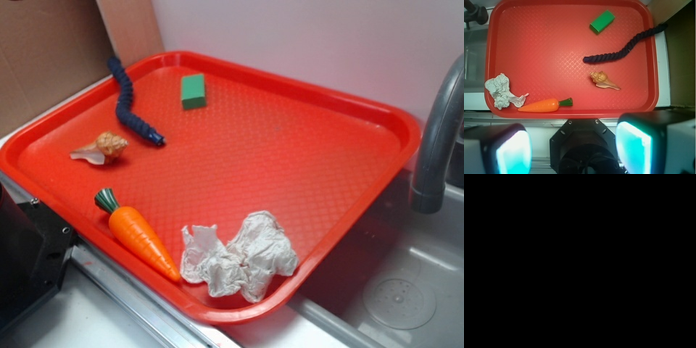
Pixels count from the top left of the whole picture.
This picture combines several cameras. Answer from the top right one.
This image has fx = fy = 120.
The green block seen at (602, 21) — depth (m)? A rough figure will do.
It's 0.28 m away.
The green block seen at (602, 21) — real length (m)? A rough figure will do.
It measures roughly 0.07 m.
Wider than 0.018 m? I mean the green block seen at (602, 21). Write 1 for yes and 0 for no.
1
So how far is the green block seen at (602, 21) from the tray seen at (494, 72) (m)? A rough figure will do.
Looks like 0.29 m.
